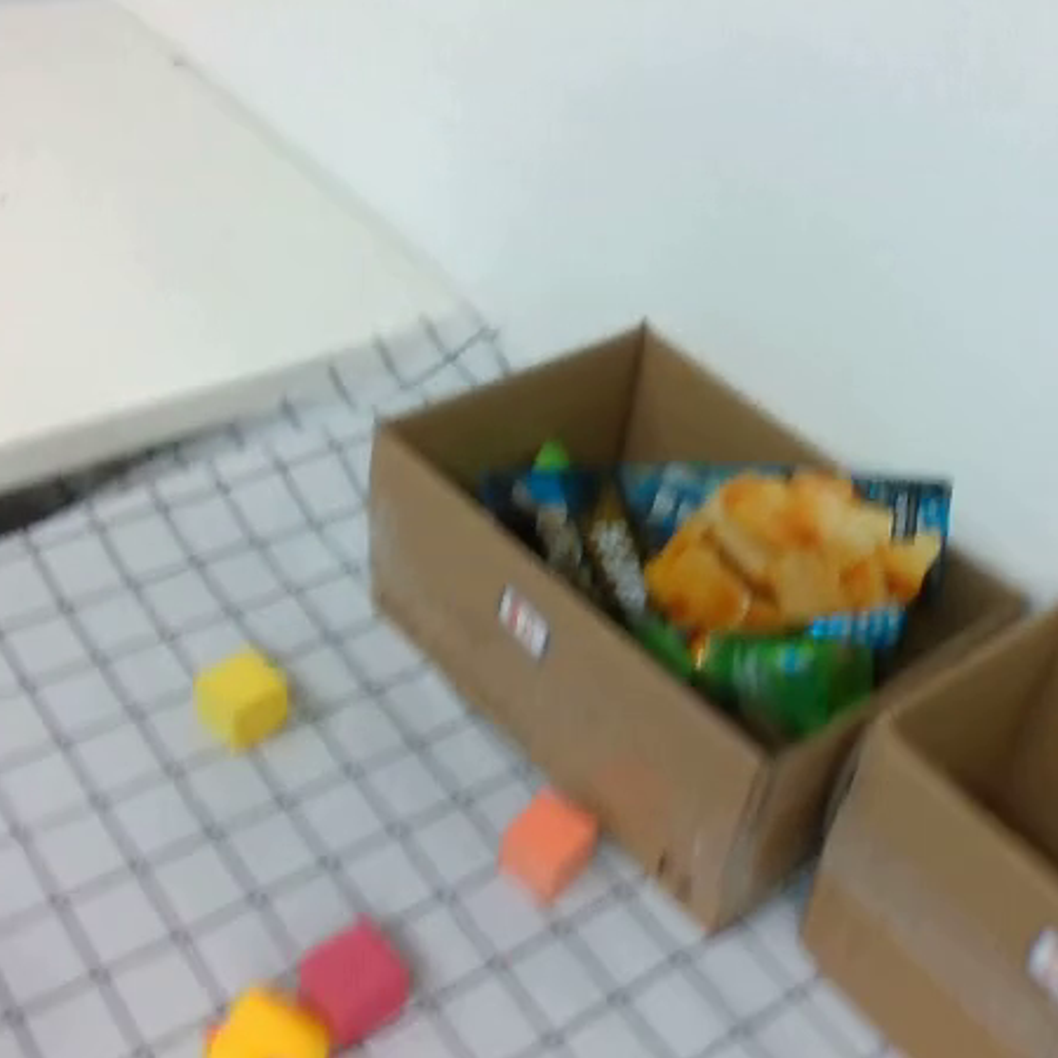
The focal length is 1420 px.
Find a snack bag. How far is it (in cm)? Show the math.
Position in the image: (809, 551)
Edge pixels: (648, 542), (934, 566)
Apparent span = sqrt((934 - 648)**2 + (566 - 542)**2) = 287 px
True span ~ 14.3 cm
Depth = focal length * true span / apparent span = 1420 * 14.3 / 287 = 70.8 cm
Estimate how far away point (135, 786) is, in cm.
74.9
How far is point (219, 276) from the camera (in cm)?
106.0
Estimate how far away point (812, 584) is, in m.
0.72
